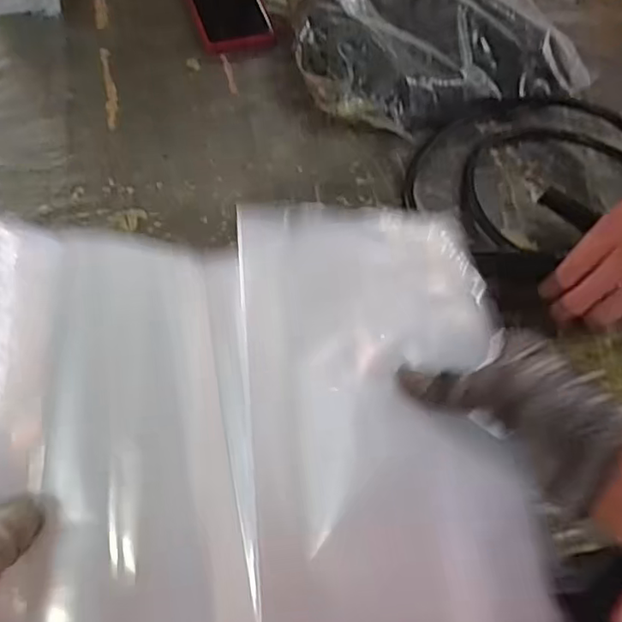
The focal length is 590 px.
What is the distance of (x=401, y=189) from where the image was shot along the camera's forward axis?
1.752ft

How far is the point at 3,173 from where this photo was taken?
47.6cm

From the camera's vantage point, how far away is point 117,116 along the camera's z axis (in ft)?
1.72

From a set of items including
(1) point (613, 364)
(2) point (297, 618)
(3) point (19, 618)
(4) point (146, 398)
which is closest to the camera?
(3) point (19, 618)

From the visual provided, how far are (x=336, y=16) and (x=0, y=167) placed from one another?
0.34 m

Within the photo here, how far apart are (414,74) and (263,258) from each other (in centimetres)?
26.8

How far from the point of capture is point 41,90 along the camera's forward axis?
0.52 m

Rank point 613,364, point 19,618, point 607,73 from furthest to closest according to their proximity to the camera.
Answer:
point 607,73
point 613,364
point 19,618

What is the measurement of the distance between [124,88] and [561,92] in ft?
1.38

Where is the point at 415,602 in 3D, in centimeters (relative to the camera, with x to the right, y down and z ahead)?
(5.2, 15.2, 32.5)

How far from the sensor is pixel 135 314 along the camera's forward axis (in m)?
0.36

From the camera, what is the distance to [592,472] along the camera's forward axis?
30.2 cm

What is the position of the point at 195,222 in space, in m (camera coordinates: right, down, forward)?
(-0.099, -0.075, 0.484)

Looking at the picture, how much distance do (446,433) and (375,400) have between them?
4.2 cm

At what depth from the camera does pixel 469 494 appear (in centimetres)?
33.6

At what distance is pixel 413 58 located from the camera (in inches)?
21.37

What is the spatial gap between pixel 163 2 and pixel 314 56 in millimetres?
195

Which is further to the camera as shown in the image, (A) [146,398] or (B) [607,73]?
(B) [607,73]

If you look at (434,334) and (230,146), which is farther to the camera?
(230,146)

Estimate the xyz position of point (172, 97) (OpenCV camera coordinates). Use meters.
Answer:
(-0.135, -0.207, 0.548)

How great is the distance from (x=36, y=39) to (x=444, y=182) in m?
0.43

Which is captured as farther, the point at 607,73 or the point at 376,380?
the point at 607,73

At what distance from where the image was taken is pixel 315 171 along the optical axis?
53.0cm
